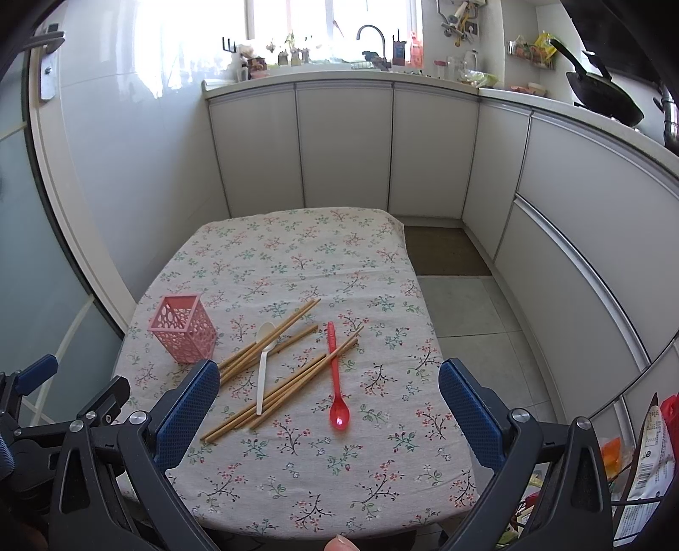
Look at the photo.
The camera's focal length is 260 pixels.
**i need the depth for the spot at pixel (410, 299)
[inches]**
Estimated at 19.3 inches.

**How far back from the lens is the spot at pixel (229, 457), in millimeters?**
Roughly 283 millimeters from the viewpoint.

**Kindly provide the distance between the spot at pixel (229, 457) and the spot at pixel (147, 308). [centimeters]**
Roughly 38.5 centimeters in a straight line.

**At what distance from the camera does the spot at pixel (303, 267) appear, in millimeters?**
The camera is 586 millimeters from the spot at pixel (303, 267).

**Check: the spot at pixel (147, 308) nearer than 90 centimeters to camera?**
yes

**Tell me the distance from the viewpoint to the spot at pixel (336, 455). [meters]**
0.292 meters or so.

